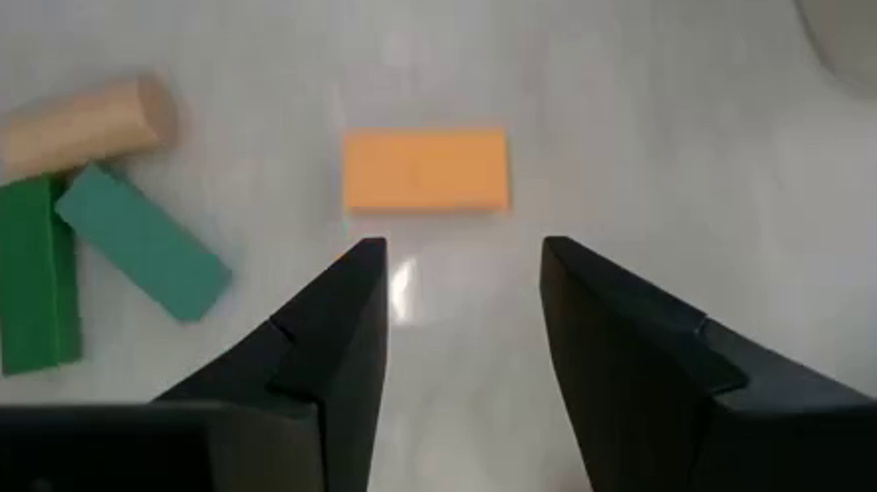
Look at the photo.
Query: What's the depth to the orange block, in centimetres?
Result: About 23.5 cm.
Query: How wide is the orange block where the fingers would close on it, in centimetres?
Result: About 3.0 cm.
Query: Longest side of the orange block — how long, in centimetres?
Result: About 6.1 cm.
